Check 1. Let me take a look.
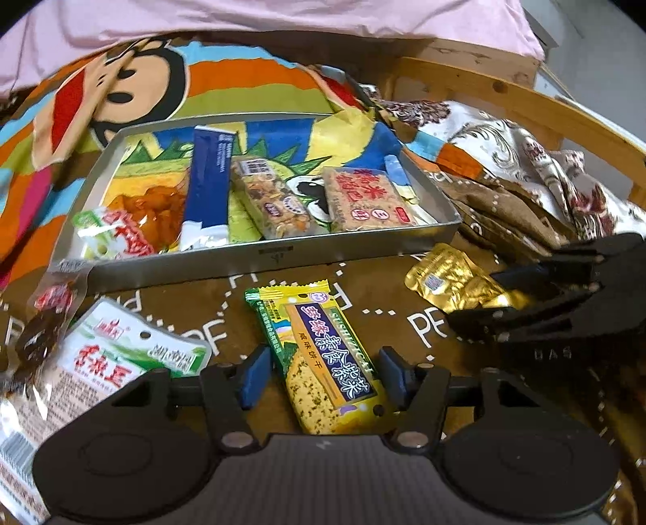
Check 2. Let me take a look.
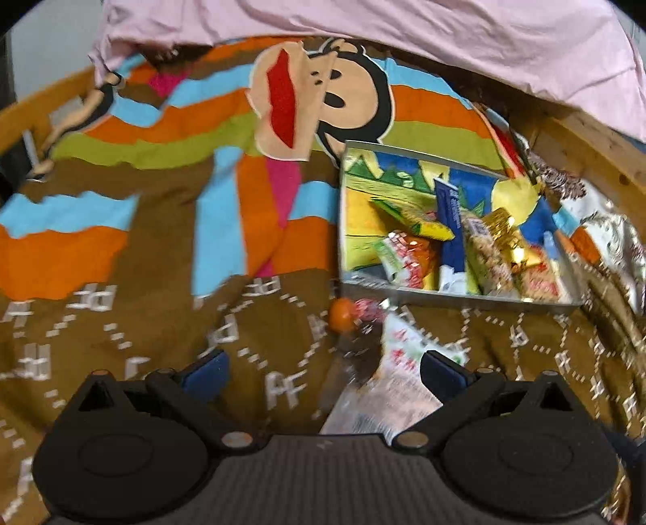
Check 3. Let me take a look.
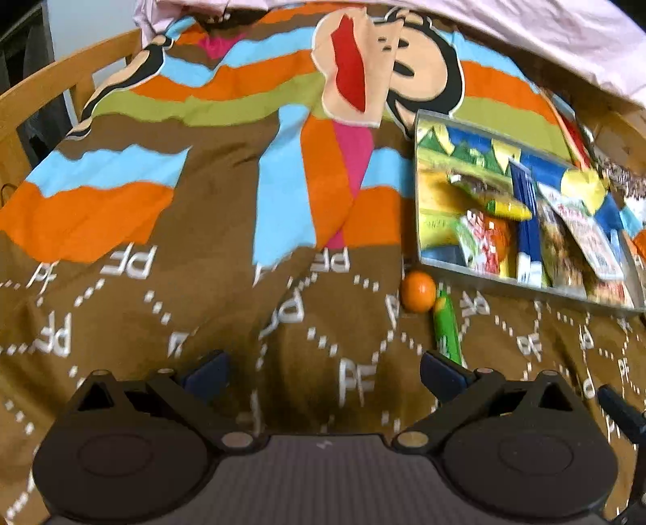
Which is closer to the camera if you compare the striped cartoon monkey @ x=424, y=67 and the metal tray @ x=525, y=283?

the metal tray

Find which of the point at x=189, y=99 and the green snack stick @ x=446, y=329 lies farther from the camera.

the point at x=189, y=99

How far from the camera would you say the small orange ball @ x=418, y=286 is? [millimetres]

about 240 mm

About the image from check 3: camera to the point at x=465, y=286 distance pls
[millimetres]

about 259 mm

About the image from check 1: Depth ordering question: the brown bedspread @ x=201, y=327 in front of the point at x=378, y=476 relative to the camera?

no

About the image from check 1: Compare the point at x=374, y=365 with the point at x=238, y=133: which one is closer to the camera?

the point at x=374, y=365

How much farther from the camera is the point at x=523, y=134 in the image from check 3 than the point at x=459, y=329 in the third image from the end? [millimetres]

195 mm

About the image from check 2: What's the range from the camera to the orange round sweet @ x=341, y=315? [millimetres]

about 255 mm

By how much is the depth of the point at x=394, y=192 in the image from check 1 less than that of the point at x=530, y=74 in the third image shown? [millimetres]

177 mm

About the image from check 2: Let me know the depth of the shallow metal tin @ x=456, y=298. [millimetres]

about 296 mm

